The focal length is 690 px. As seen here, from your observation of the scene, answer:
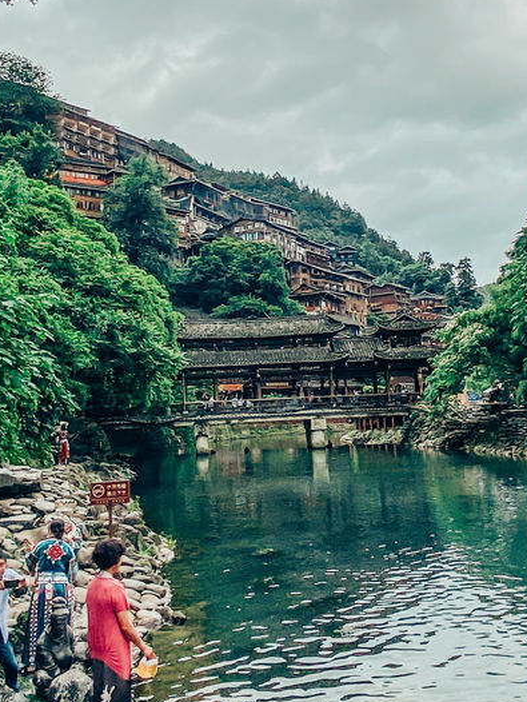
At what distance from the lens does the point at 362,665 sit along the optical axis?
11547 millimetres

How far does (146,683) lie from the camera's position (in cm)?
1116

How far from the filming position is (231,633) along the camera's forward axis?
43.5ft

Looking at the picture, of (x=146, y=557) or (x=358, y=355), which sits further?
(x=358, y=355)

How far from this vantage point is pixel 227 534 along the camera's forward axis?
22.8 m

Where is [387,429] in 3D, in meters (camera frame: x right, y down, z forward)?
(9.70, 5.95, 54.56)

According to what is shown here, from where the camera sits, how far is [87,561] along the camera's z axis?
14.9 m

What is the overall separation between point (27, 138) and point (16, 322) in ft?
184

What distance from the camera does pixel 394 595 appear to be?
15.3 m

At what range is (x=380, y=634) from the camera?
42.5 ft

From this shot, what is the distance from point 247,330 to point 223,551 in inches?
1520

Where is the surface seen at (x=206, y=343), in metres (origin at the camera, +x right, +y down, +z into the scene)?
(-4.70, -0.73, 57.29)

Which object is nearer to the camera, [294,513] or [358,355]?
[294,513]

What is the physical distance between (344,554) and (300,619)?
556 cm

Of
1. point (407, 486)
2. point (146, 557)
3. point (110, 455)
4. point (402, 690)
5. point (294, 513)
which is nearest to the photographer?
point (402, 690)

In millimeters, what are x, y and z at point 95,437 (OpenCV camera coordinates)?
(-8867, 4433, 37521)

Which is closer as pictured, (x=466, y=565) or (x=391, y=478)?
(x=466, y=565)

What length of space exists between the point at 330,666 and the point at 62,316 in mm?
22207

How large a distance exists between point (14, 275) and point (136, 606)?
551 inches

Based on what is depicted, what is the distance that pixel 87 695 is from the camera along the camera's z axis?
6958 mm

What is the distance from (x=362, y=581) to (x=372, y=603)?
5.81 ft

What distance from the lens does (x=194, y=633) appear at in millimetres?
13319

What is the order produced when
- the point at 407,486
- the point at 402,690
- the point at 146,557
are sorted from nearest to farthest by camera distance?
the point at 402,690, the point at 146,557, the point at 407,486
